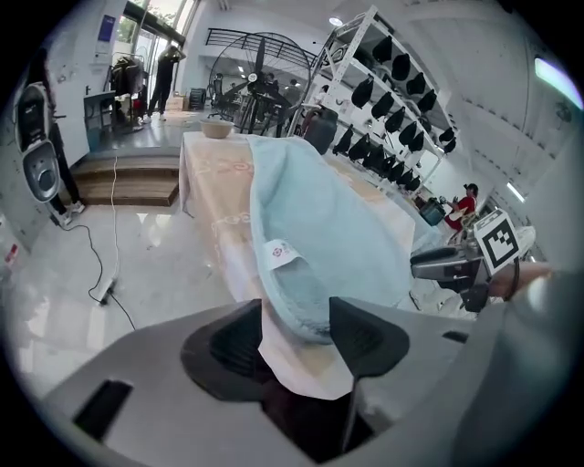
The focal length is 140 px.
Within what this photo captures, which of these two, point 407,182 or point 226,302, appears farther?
point 407,182

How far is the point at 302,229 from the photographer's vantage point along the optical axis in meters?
0.199

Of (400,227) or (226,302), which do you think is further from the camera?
(226,302)

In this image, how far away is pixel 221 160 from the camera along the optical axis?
0.874 feet

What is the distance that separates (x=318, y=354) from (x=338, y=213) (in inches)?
8.61

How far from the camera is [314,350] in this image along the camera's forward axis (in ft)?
0.326

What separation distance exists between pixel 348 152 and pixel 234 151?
117.2 cm

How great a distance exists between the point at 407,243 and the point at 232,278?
404 mm

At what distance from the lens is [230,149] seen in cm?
33.2

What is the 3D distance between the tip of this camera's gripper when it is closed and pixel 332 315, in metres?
0.030

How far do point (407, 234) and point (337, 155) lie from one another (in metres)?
1.000

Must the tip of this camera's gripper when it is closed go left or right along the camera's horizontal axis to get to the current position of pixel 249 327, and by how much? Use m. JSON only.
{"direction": "left", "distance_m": 0.040}

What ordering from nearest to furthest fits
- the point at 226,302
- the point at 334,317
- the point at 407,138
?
the point at 334,317
the point at 226,302
the point at 407,138

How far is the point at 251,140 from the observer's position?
422 mm

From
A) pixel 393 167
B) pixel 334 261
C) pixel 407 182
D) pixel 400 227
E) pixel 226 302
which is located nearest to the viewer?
pixel 334 261

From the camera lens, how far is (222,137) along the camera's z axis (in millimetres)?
372

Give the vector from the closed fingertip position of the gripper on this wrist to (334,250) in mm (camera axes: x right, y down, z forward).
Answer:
(51, -26, 80)

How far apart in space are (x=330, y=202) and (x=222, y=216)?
0.202 meters

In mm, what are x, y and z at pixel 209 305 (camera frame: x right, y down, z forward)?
(-490, 435, 682)

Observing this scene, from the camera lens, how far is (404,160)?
4.093 feet

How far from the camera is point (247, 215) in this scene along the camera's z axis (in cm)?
18.0

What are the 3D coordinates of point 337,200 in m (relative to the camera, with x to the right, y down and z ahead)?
(0.095, -0.067, 0.285)

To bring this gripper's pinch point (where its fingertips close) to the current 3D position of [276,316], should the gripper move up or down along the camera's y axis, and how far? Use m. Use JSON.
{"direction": "down", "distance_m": 0.022}

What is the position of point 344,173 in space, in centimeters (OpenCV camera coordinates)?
(21.8, -24.4, 53.9)

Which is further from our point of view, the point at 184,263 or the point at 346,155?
the point at 346,155

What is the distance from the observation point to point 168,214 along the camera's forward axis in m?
0.951

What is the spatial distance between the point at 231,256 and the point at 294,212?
4.67 inches
